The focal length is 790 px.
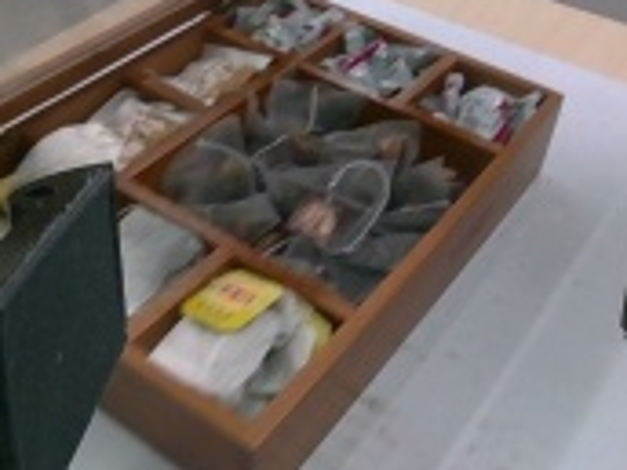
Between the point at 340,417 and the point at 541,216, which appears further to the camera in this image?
the point at 541,216

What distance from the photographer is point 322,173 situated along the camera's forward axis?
1.152 ft

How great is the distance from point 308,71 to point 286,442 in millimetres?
207

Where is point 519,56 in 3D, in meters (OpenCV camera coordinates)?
(0.140, -0.122, 0.535)

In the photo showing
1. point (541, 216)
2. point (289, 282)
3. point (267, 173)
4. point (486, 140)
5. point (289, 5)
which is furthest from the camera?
point (289, 5)

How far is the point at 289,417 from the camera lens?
266 millimetres

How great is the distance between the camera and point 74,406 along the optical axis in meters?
0.09

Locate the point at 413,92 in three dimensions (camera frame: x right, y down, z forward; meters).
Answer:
(0.051, -0.073, 0.402)

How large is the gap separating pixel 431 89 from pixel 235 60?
106 mm

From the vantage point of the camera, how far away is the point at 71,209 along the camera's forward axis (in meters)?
0.09

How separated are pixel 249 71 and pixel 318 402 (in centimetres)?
19.6

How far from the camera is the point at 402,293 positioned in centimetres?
31.6

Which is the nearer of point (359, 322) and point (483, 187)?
point (359, 322)

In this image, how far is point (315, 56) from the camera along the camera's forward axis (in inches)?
16.78

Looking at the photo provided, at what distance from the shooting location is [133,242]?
12.39 inches

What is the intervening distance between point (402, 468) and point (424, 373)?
0.152 feet

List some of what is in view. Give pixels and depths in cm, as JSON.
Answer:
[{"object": "box", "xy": [264, 453], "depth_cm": 26.3}]

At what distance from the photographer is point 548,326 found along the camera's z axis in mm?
362
